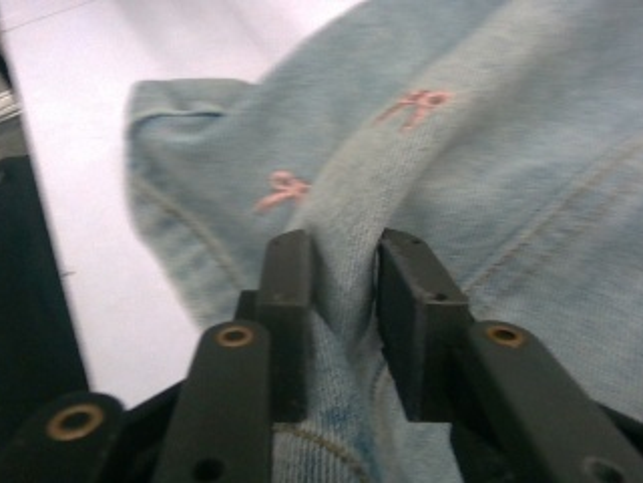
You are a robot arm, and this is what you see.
**What's the distance from my viewpoint to the spot at [499, 445]? Measure in inches. Digits only.**
2.3

**Looking at this photo, what's the depth of the spot at [372, 339]? Measure in inches. Digits only.**
3.8

**quick check: the spot at [189, 121] or the spot at [519, 365] closer to cam?**
spot at [519, 365]

**Is the spot at [189, 204] at less than 7.6 in from the camera? True or false?**
True

